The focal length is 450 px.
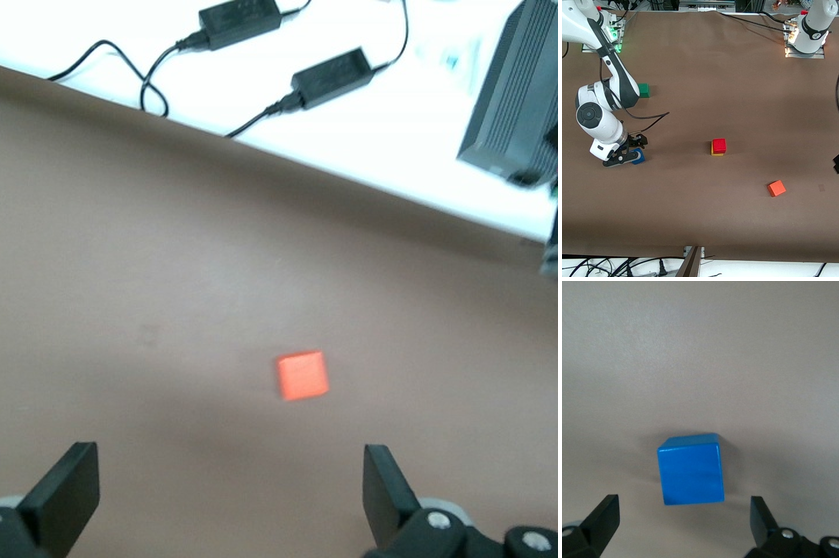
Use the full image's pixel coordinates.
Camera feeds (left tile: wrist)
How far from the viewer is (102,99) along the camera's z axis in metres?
0.593

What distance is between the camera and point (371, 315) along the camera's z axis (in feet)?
1.994

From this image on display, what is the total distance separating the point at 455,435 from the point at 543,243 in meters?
0.296

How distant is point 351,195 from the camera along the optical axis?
0.622 metres

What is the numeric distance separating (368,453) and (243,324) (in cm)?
45.3

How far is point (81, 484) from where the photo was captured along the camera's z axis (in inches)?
5.25

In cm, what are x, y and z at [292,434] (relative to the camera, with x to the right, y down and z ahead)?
(1.7, 20.1, 58.0)

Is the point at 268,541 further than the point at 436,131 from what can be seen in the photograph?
No

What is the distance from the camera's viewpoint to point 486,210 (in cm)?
64.4

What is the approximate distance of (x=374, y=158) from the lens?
63.3 cm

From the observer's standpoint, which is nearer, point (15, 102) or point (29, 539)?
point (29, 539)

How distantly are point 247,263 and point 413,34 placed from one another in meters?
0.410

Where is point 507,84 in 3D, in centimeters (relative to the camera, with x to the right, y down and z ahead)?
(30.5, -26.1, 61.4)

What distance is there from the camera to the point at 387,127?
2.094ft

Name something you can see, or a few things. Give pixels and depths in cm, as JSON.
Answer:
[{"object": "orange-red cube", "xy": [301, 376], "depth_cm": 54.2}]

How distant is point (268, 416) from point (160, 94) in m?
0.453

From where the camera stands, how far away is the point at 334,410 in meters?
0.590

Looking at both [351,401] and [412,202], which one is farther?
[412,202]
